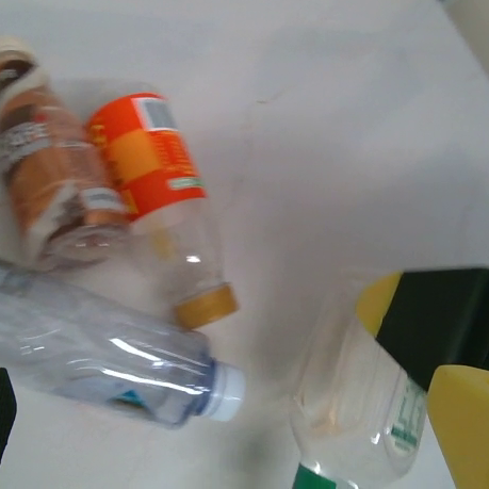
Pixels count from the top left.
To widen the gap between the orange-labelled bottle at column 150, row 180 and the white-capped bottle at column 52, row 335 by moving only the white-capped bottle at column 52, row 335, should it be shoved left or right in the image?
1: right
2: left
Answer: 2
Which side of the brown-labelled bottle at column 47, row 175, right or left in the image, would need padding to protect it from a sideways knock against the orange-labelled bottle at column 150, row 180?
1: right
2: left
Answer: 1
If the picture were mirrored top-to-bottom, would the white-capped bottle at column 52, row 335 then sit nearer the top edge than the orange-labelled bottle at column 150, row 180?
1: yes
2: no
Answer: 1
